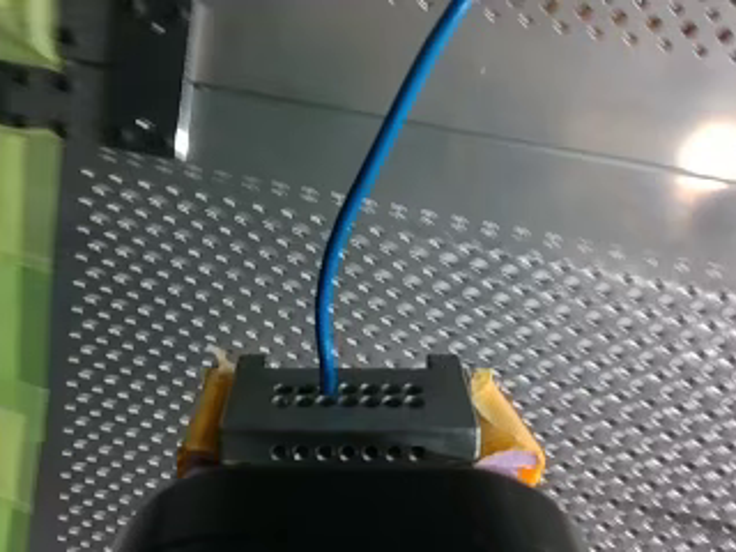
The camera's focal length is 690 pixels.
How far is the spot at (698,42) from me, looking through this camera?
The scene depth at the spot at (698,42) is 0.410 m.
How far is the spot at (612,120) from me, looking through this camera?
The scene depth at the spot at (612,120) is 0.425 m.
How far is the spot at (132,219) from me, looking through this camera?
The scene depth at the spot at (132,219) is 0.472 m.
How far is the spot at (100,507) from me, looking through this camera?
The scene depth at the spot at (100,507) is 0.537 m.
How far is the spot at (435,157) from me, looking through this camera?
The scene depth at the spot at (435,157) is 0.441 m.
